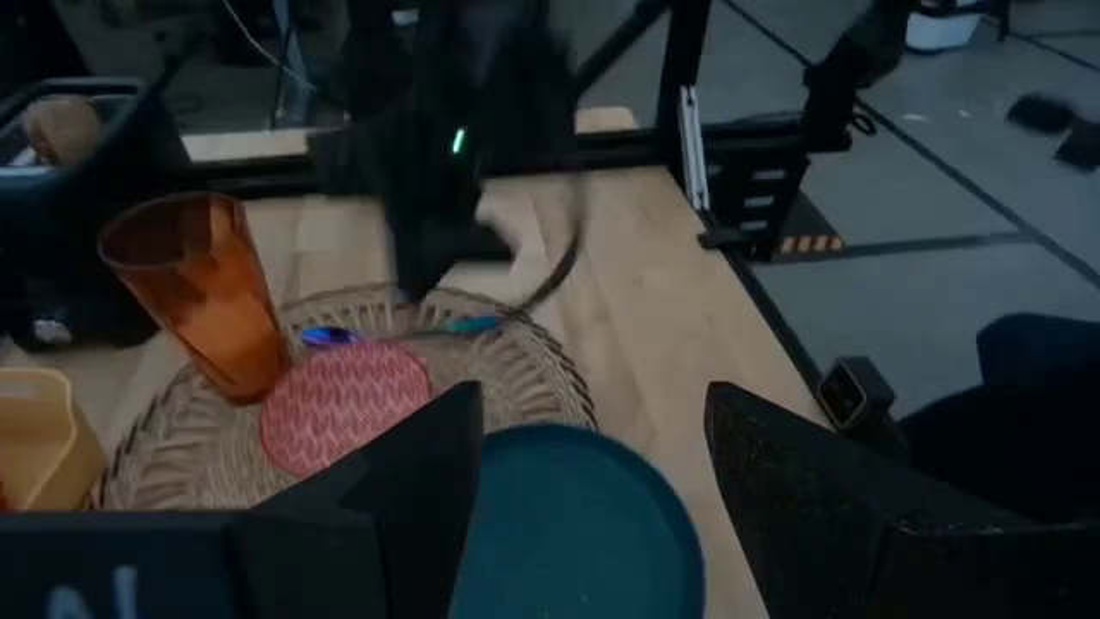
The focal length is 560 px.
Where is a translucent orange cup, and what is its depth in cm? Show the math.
Location: (196, 272)
Endpoints: (165, 328), (255, 250)
Size in the image = sqrt((255 - 165)^2 + (328 - 250)^2) = 119 px
Physical size: about 8.3 cm
Distance = focal length * physical size / size in the image = 560 * 8.3 / 119 = 39.1 cm
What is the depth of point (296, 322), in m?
0.538
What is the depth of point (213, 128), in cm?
262.4
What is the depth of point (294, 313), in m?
0.547
